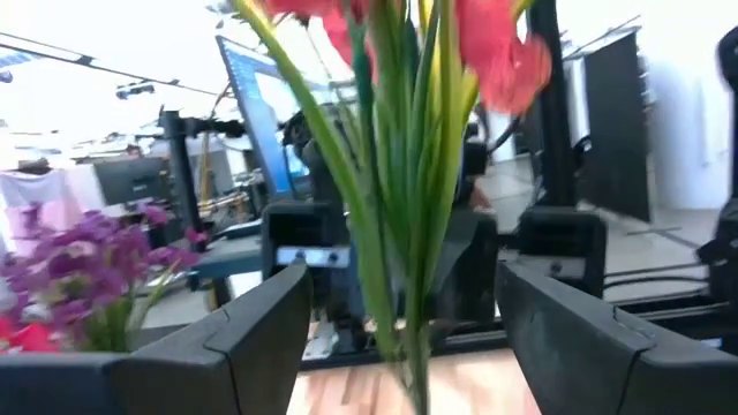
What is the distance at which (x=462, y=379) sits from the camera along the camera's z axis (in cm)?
53.4

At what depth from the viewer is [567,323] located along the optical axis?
7.4 centimetres

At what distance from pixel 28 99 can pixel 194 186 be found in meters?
4.501

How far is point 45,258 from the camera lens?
0.338 m

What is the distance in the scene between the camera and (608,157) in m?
3.659

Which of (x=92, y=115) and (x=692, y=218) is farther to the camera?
(x=92, y=115)

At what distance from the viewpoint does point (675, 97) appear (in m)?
3.389

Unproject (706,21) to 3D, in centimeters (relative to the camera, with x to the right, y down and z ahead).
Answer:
(278.8, -158.4, 309.3)

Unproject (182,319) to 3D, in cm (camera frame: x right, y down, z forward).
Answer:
(-159.4, 91.6, 312.4)

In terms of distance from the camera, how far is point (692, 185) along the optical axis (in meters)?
3.453

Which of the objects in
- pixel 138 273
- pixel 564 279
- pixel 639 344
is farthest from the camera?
pixel 138 273

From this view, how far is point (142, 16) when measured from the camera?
3.396m

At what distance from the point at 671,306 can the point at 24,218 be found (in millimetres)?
876

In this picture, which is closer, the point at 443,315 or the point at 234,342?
the point at 234,342

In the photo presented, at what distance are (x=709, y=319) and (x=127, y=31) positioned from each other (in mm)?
4383

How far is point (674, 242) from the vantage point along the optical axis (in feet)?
9.942

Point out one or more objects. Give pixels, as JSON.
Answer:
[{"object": "stems", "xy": [404, 219]}]

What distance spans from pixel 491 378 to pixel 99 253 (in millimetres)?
505
